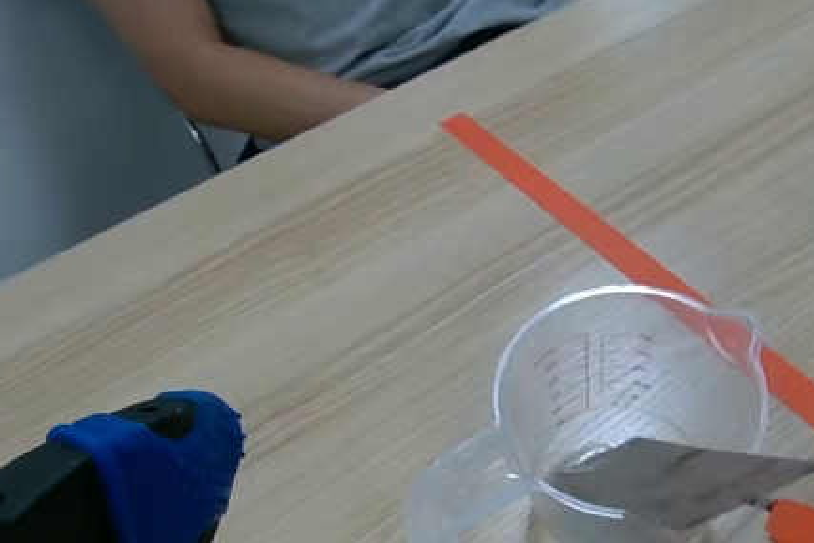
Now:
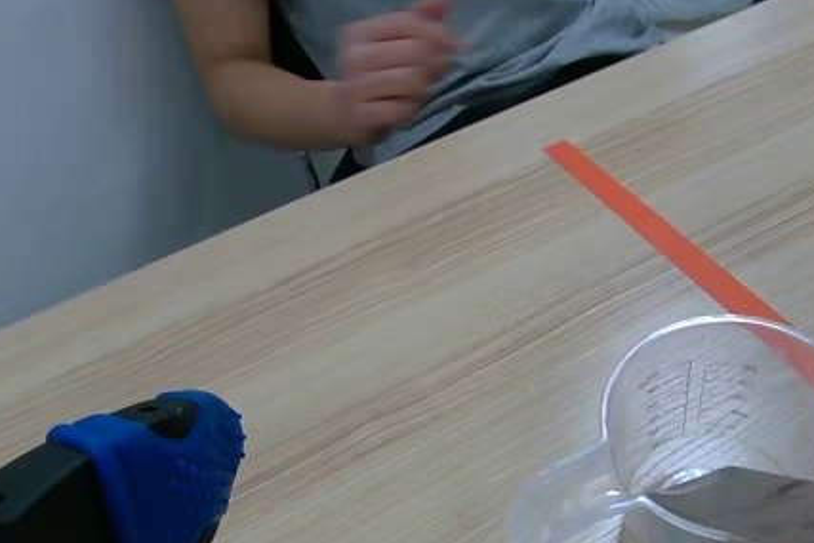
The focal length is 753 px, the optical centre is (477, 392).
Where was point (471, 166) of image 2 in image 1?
[367, 145]
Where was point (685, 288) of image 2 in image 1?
[587, 259]
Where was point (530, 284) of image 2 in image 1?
[431, 264]
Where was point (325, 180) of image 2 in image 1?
[225, 166]
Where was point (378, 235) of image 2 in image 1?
[272, 222]
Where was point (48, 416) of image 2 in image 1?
out of view
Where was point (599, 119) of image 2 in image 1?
[495, 89]
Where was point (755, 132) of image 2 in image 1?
[652, 96]
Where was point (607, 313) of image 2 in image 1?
[510, 289]
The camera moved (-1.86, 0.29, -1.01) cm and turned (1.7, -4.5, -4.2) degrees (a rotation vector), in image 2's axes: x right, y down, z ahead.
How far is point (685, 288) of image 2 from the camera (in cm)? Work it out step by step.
Match in image 1: (587, 259)
Lens distortion: small
With the camera's turn undone = (587, 259) rotated by (-1.7, 4.5, 4.2) degrees = (656, 291)
Parallax in x = 656 - 685 = -29 px
Pixels from centre = 656 - 477 = 179 px
Depth = (focal length × move right - pixels from centre × move ahead) / parallax = (753 × (-1.86) - 179 × (-1.01)) / (-29) = (-1400.58 - (-180.79)) / (-29) = -1219.79 / (-29) = 42.1 cm
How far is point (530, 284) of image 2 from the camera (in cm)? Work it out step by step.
Match in image 1: (431, 264)
Lens distortion: small
With the camera's turn undone = (431, 264) rotated by (-1.7, 4.5, 4.2) degrees = (499, 286)
Parallax in x = 499 - 530 = -31 px
Pixels from centre = 499 - 477 = 22 px
Depth = (focal length × move right - pixels from centre × move ahead) / parallax = (753 × (-1.86) - 22 × (-1.01)) / (-31) = (-1400.58 - (-22.22)) / (-31) = -1378.36 / (-31) = 44.5 cm
